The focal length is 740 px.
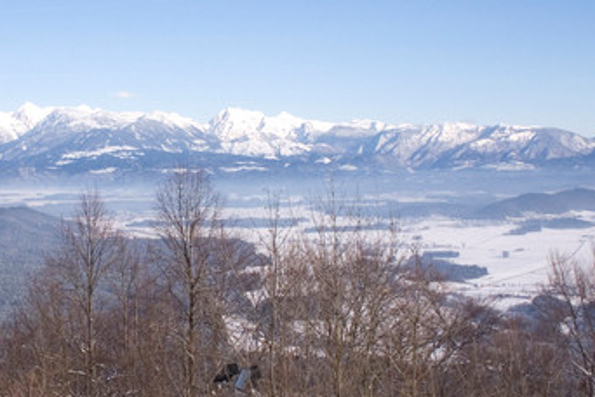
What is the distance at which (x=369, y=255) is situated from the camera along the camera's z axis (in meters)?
21.7

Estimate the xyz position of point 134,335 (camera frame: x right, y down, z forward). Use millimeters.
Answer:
(-6894, 5803, 31106)

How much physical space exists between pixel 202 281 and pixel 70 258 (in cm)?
967

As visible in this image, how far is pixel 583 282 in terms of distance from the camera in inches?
1428

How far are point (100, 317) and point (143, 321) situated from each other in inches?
126

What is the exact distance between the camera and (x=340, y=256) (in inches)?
714

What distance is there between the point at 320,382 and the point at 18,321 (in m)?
30.1

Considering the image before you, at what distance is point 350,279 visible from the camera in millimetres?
20551

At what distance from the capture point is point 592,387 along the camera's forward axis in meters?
27.4

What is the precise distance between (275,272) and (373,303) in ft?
14.2

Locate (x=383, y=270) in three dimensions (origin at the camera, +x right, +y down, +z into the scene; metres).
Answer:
(2.19, 1.89, 20.02)

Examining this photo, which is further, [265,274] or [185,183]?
[185,183]

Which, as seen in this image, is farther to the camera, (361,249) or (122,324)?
(122,324)

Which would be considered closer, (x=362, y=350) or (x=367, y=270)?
(x=362, y=350)

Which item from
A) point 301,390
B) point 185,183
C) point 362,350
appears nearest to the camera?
point 301,390

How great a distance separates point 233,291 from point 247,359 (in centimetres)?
639

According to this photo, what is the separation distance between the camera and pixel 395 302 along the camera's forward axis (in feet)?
67.4

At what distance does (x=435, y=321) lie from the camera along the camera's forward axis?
873 inches

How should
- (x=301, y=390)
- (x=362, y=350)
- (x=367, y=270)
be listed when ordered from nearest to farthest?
(x=301, y=390)
(x=362, y=350)
(x=367, y=270)

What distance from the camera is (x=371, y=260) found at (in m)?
21.2

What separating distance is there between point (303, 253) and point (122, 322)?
15405 mm

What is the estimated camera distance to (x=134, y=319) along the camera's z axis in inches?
1303

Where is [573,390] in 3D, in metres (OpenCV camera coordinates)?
(10.14, 7.16, 29.68)
